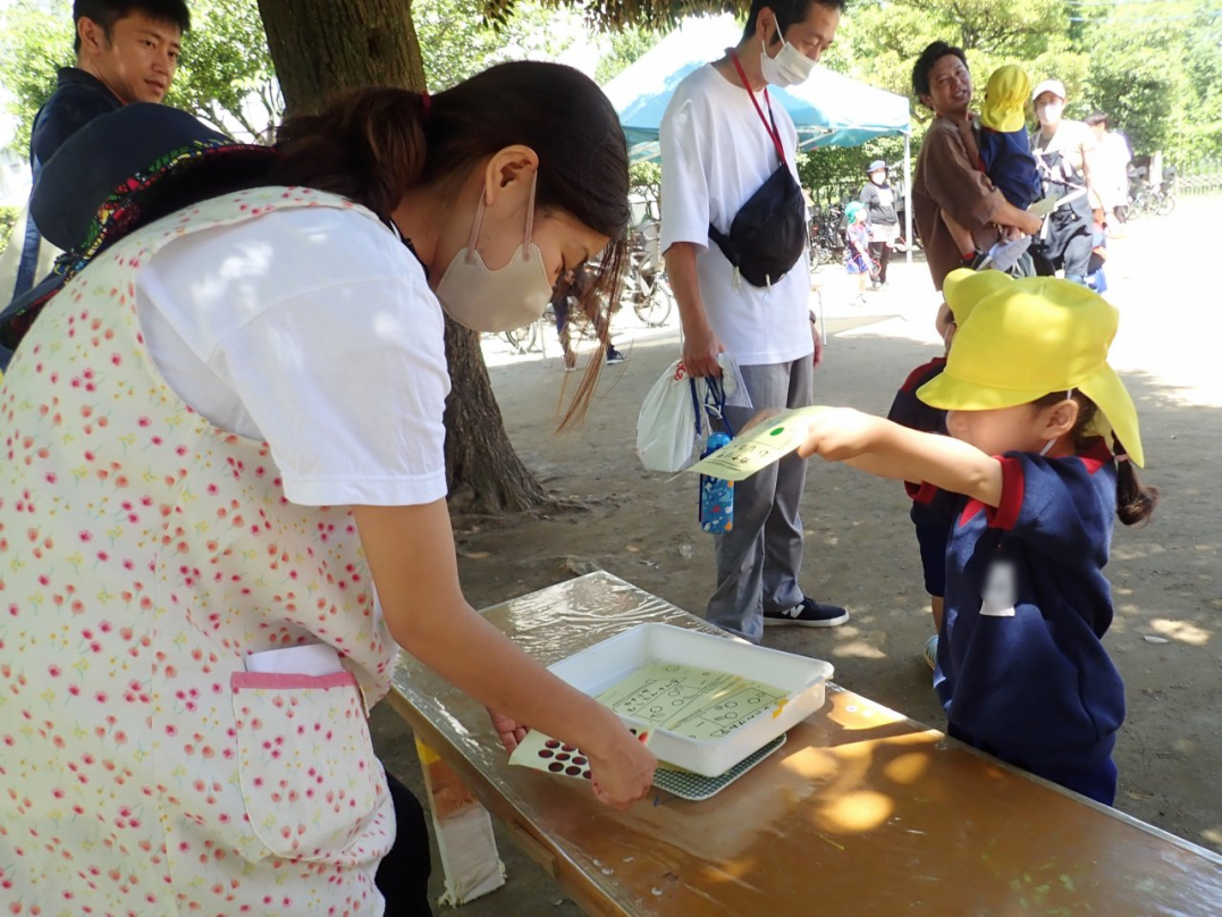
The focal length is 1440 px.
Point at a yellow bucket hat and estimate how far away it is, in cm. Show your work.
Pixel: (1034, 351)
Opposite edges: (958, 331), (1120, 378)
Span in the image = sqrt((1120 - 958)**2 + (378 - 331)**2) = 169 px
Actual span ~ 19.1 cm
Distance = focal length * actual span / span in the image = 1440 * 19.1 / 169 = 162.7 cm
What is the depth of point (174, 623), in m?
1.21
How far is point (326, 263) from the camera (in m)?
1.19
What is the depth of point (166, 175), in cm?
128.1
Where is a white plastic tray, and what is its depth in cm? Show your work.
Pixel: (715, 658)
Opposite edges: (556, 663), (820, 707)
Span in the image = sqrt((820 - 556)**2 + (707 - 663)**2) = 268 px
Actual span ~ 32.1 cm
Distance = focal length * actual span / span in the image = 1440 * 32.1 / 268 = 172.5 cm
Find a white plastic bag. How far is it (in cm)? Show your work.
Pixel: (667, 422)
Opposite edges: (662, 470), (676, 360)
Span in the image = sqrt((676 - 662)**2 + (470 - 360)**2) = 111 px
Actual span ~ 18.6 cm
Distance = focal length * actual span / span in the image = 1440 * 18.6 / 111 = 241.3 cm
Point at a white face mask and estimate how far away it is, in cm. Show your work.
Pixel: (496, 286)
Opposite edges: (458, 322), (534, 179)
Span in the image = sqrt((534 - 458)**2 + (322 - 179)**2) = 162 px
Actual span ~ 16.5 cm
Distance = focal length * actual span / span in the image = 1440 * 16.5 / 162 = 146.7 cm
